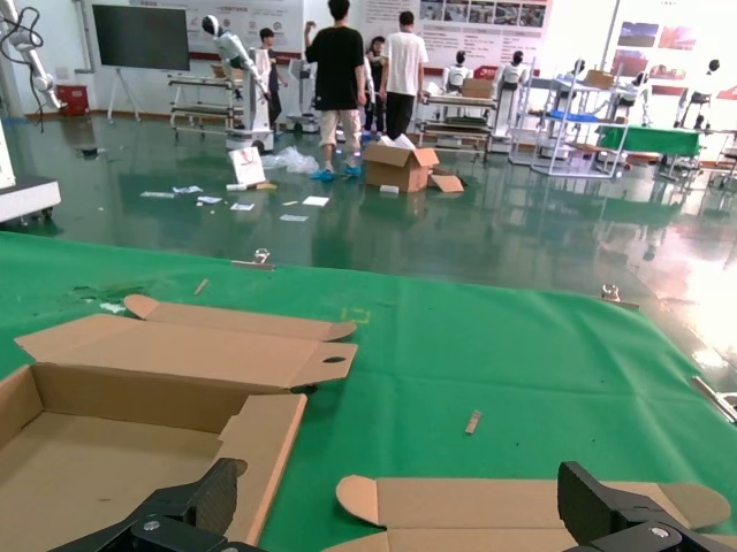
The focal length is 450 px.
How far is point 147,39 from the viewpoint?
5359 millimetres

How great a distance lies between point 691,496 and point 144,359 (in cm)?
50.1

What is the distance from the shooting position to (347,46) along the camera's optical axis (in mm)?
3675

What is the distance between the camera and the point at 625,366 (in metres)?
0.550

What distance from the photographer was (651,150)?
450.3cm

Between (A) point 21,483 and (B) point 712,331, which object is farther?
(B) point 712,331

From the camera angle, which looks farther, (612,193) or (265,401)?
(612,193)

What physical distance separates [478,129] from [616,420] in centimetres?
527.4

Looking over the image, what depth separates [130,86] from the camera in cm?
564.8

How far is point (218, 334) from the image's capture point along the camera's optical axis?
54.2cm

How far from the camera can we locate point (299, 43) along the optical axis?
532.5 cm

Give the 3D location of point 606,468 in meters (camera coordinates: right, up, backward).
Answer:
(0.212, -0.171, -0.402)

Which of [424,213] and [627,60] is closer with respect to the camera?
[424,213]

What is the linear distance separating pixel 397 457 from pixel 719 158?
627.3 centimetres

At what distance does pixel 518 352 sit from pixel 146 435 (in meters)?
0.423

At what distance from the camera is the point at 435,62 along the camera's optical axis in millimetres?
5465

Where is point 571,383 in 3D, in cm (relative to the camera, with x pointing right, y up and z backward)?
(23.0, -12.0, -51.5)

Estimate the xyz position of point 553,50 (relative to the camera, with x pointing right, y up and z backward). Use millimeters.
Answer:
(2103, 2646, -5156)

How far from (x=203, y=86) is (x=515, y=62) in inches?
146.24

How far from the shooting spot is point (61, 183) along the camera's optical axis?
3581 millimetres

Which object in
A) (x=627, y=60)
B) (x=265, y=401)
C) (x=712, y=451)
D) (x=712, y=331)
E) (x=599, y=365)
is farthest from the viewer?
(x=627, y=60)

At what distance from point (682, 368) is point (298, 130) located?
5704 millimetres

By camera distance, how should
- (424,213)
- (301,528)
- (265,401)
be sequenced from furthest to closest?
(424,213)
(265,401)
(301,528)
